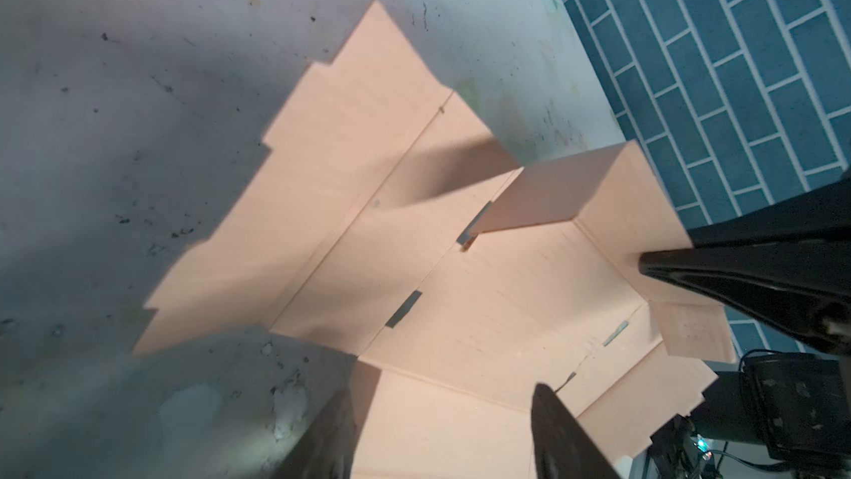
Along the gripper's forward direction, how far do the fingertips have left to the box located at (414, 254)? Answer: 45mm ahead.
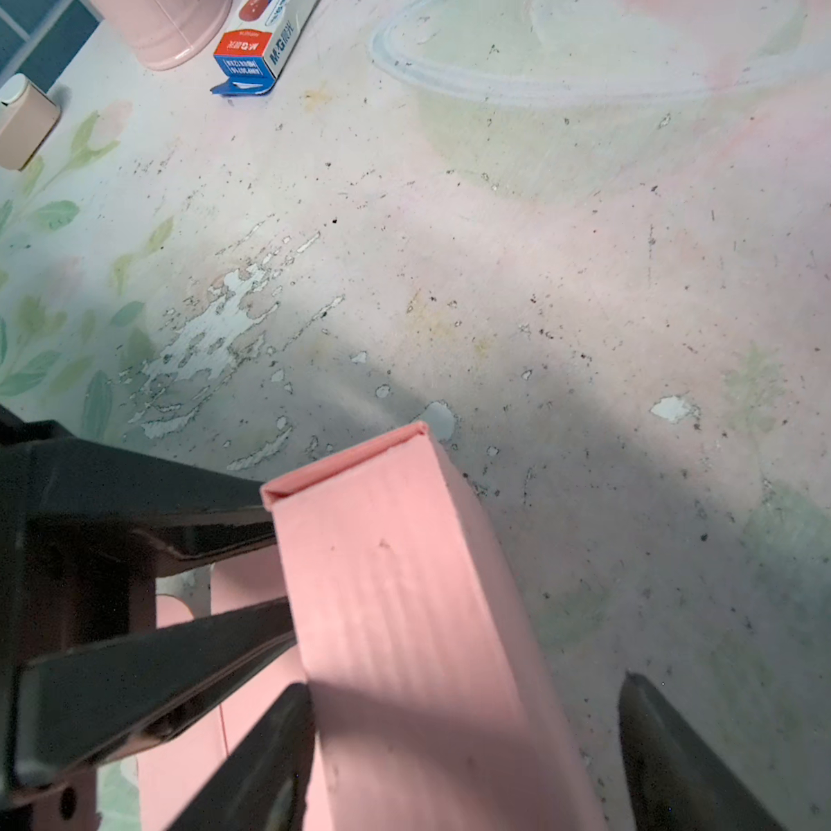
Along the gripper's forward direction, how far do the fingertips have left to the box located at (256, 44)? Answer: 326mm ahead.
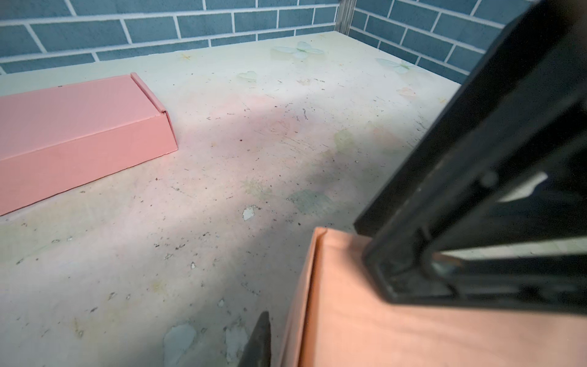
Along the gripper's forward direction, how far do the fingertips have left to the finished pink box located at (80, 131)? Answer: 126mm ahead.
